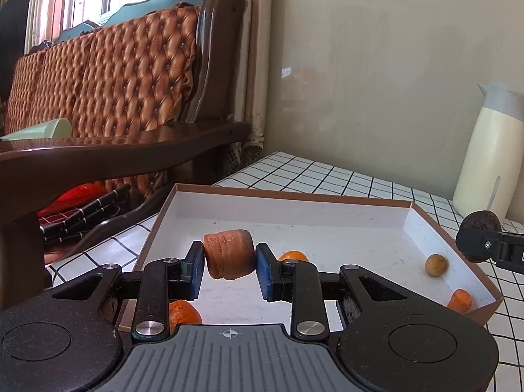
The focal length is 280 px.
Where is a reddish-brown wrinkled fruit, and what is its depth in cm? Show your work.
Pixel: (228, 253)
Edges: (225, 230), (235, 279)
Span in the image = √((235 - 225)² + (279 - 230)²) = 50 px
Physical span ≈ 2.6 cm
Distance = focal length · physical span / span in the image = 280 · 2.6 / 50 = 14.6 cm
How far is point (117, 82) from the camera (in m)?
0.644
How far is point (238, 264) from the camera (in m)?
0.134
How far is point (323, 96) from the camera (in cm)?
59.7
